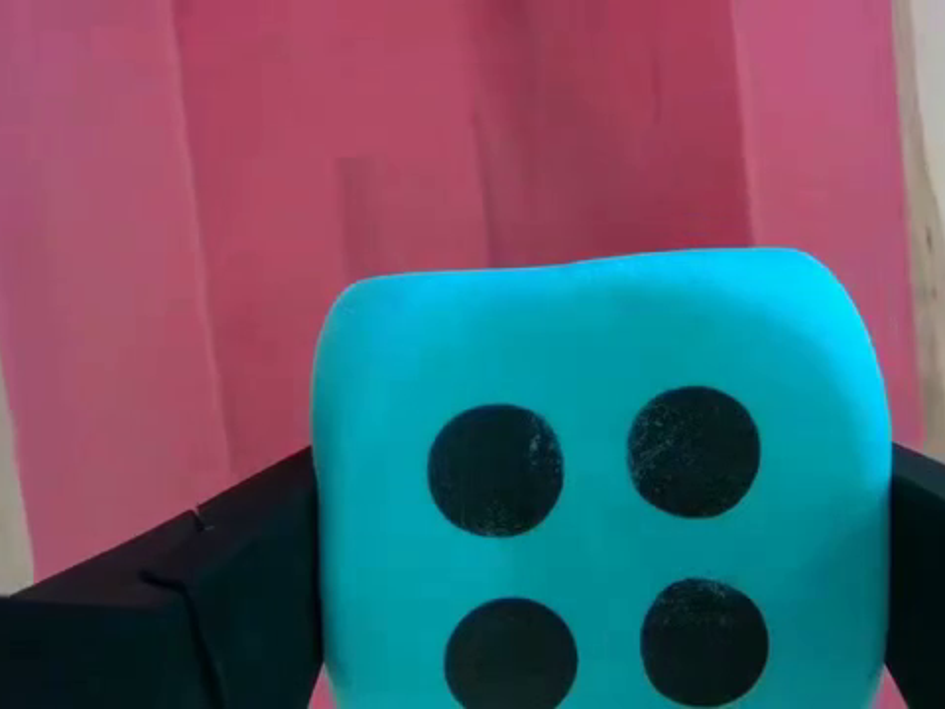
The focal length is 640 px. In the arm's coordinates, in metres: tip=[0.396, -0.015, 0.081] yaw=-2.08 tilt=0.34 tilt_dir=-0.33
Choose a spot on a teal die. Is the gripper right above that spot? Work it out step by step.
Teal die: at (605, 424)
Where the gripper would land: (604, 460)
Error right in the picture: about 0.000 m
Error up in the picture: about 0.010 m
Picture right, in the arm's axes = (cos(yaw), sin(yaw)) = (cos(-2.08), sin(-2.08)) = (-0.487, -0.873)
Picture up, in the arm's axes = (-sin(yaw), cos(yaw)) = (0.873, -0.487)
Move = error right * picture right + error up * picture up = 0.000 * (-0.487, -0.873) + 0.010 * (0.873, -0.487) = (0.009, -0.005) m
Goal = tip + move = (0.396, -0.015) + (0.009, -0.005) = (0.405, -0.020) m
Length of the move = sqrt(0.009^2 + (-0.005)^2) = 0.010 m
Lined up (within 0.02 m)? 0.010 < 0.02, so yes
